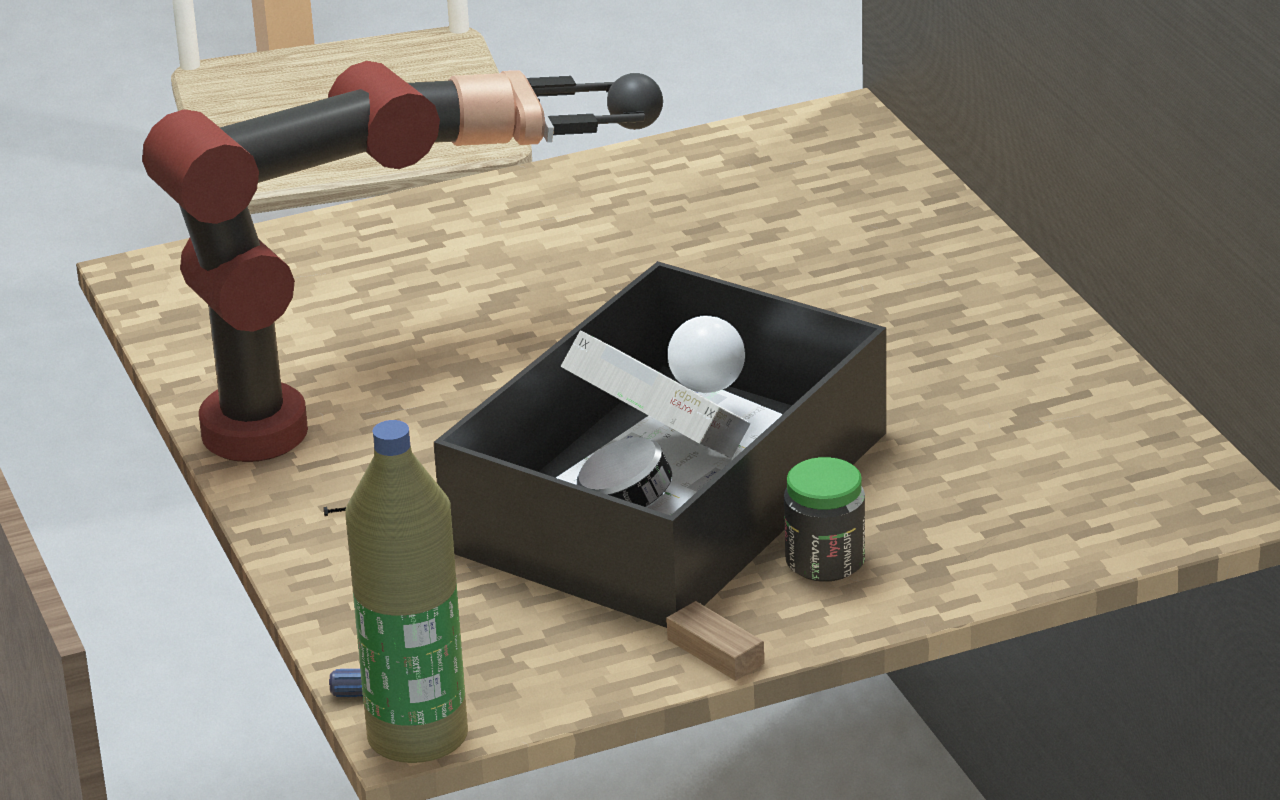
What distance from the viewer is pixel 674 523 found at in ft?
10.411

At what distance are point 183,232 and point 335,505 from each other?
217.5cm

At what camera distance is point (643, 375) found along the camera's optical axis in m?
3.341

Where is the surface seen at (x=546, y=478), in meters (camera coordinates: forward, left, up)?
(3.234, 0.084, -0.071)

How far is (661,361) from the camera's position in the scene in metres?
3.608

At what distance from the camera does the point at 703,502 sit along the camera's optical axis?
321.0cm

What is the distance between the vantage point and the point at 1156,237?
350.9 centimetres

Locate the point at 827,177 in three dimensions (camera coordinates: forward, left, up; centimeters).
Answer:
(394.2, -20.5, 24.4)

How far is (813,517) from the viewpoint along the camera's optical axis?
127.86 inches

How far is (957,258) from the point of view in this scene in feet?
12.405

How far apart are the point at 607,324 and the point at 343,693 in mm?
525

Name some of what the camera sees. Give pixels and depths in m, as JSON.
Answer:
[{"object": "bottle", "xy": [406, 604], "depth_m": 2.996}, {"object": "ball", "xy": [635, 99], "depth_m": 3.580}]

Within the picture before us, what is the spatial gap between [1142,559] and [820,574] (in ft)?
0.977

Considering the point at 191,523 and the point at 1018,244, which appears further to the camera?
the point at 191,523

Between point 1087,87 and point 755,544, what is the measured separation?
0.614 meters

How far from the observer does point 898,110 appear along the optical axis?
4.047m

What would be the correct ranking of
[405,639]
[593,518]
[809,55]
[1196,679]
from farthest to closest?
[809,55] → [1196,679] → [593,518] → [405,639]

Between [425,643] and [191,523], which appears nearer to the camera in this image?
[425,643]
